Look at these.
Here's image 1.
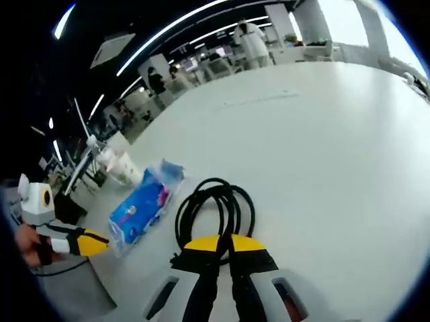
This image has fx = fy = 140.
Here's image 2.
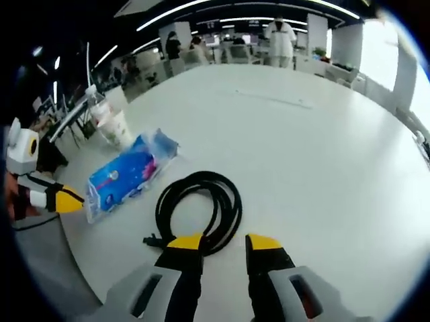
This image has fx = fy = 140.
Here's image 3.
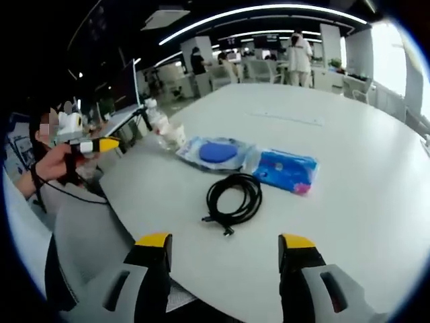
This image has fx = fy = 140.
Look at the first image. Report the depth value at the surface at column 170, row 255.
6 in
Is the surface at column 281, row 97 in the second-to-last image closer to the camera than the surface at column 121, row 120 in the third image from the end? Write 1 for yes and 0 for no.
1
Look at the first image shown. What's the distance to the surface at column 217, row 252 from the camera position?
3 in
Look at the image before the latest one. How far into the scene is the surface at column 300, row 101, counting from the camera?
13 in
